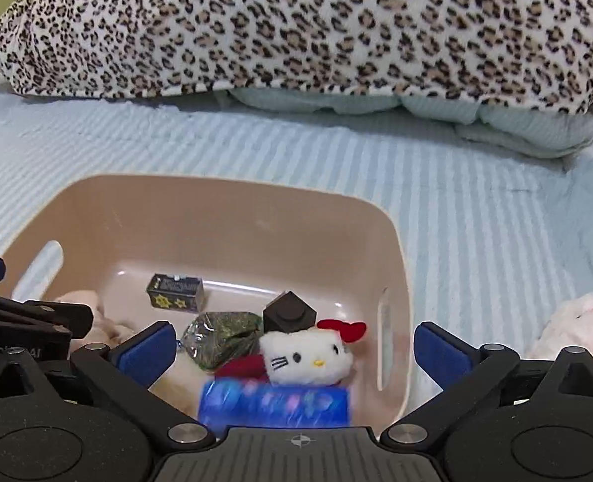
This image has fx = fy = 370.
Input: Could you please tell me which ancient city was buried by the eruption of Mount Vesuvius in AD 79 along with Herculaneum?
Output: Pompeii
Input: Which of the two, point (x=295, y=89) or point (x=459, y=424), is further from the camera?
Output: The farther one is point (x=295, y=89).
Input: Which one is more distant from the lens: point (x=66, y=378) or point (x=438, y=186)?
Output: It would be point (x=438, y=186).
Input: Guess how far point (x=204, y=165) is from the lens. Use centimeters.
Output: Roughly 50.3 cm.
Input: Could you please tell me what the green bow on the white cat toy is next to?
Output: The bow on the white cat toy is actually red, not green, and it is by the toy's ear.
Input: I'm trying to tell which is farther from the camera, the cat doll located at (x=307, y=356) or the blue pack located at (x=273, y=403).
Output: Looks like the cat doll.
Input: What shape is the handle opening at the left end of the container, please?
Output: It is an elongated slot with rounded ends.
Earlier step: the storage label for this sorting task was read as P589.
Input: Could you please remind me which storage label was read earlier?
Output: P589
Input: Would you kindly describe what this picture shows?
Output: A black gripper with blue pads is positioned over a beige bin on a light blue bed, with a white cat plush, a blue pack and a few other small items inside the bin.
